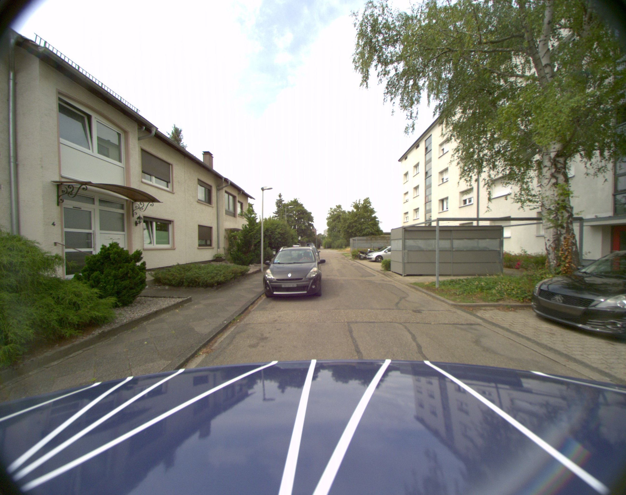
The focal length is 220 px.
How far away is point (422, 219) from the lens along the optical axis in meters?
26.0

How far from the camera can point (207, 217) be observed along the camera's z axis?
14.2 metres

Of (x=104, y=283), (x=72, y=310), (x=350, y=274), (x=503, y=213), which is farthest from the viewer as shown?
(x=503, y=213)

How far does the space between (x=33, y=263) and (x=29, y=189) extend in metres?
3.91

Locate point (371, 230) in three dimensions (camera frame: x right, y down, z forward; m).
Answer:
(7.51, -2.54, 28.85)

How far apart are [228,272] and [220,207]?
894 centimetres

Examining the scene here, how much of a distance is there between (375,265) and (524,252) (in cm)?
892

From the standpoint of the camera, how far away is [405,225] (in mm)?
31022

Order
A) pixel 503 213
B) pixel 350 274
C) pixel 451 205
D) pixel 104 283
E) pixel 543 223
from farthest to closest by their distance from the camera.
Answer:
pixel 451 205, pixel 503 213, pixel 350 274, pixel 543 223, pixel 104 283

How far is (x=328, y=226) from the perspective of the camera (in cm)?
5853

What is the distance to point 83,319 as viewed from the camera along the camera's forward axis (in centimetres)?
322

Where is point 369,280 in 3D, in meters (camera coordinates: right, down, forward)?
(2.62, 1.45, 10.37)

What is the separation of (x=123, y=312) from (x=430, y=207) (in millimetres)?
28046

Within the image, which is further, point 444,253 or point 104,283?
point 444,253

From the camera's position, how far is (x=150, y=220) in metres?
9.46

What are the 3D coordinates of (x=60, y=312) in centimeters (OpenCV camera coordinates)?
(-341, 83, 295)

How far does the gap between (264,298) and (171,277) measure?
131 inches

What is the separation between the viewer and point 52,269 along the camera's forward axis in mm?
3248

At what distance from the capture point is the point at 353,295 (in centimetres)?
717

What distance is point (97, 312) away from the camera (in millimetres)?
3553

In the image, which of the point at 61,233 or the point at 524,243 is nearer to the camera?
the point at 61,233

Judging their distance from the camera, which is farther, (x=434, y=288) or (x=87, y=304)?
(x=434, y=288)

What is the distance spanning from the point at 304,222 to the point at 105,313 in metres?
43.3
